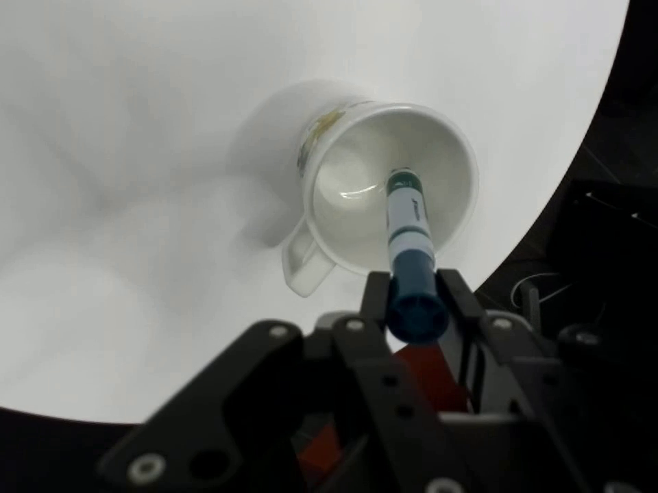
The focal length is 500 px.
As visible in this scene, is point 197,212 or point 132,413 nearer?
point 197,212

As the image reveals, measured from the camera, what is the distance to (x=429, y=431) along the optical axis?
8.3 centimetres

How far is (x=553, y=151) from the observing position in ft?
1.247

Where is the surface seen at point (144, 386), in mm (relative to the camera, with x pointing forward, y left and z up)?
(380, 141, -107)

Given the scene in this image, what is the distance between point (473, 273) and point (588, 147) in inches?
39.70

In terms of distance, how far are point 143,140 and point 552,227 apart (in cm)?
123.1

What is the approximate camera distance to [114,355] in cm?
36.3

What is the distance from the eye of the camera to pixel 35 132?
0.956 feet

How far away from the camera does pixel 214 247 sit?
0.346 m

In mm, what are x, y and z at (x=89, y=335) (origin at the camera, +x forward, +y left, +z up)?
(352, 170, -64)

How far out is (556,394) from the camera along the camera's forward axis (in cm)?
9.5

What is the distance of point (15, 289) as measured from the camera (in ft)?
1.069

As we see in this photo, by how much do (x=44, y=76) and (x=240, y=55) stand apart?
0.365ft

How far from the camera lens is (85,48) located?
0.919ft

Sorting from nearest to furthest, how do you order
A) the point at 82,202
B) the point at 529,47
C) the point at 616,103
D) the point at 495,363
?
the point at 495,363, the point at 82,202, the point at 529,47, the point at 616,103

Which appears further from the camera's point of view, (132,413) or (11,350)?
(132,413)

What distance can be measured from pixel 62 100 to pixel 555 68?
1.048ft
